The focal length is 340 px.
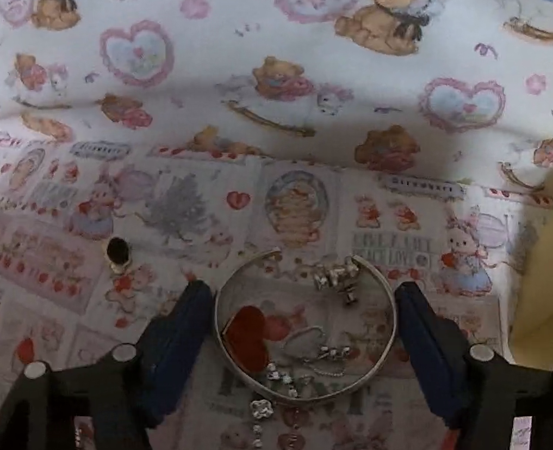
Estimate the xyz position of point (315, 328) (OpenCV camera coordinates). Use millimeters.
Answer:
(14, 39, 119)

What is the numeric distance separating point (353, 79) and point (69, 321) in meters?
0.152

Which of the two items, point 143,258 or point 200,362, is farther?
point 143,258

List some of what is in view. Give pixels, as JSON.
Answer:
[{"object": "silver bangle", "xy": [306, 323]}]

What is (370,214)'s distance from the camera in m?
0.142

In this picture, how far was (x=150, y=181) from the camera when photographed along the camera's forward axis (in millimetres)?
157

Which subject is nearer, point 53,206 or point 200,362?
point 200,362

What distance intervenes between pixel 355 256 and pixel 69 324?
125 millimetres

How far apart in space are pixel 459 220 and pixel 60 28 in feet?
0.660

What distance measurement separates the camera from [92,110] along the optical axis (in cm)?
15.2

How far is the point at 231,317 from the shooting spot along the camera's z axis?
4.74 inches

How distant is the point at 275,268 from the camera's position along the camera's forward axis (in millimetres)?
132

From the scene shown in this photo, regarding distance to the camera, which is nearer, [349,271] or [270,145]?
[349,271]

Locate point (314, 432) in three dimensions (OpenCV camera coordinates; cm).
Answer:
(1.2, 7.2, 9.8)

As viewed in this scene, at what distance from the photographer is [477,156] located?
13.1 cm

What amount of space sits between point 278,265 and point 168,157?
0.269ft

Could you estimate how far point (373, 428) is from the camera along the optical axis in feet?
0.317

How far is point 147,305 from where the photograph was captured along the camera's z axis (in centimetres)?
12.5
